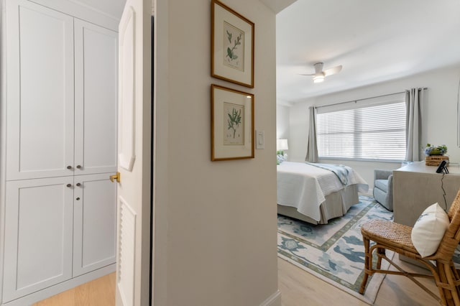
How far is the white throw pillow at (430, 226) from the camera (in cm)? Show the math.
Edge pixels: (441, 206), (417, 252)
True span ≈ 30.5 cm
Apparent span = √((441 - 417)² + (252 - 206)²) = 52 px
Focal length ≈ 180 px
Depth = focal length · true span / apparent span = 180 · 30.5 / 52 = 105.6 cm
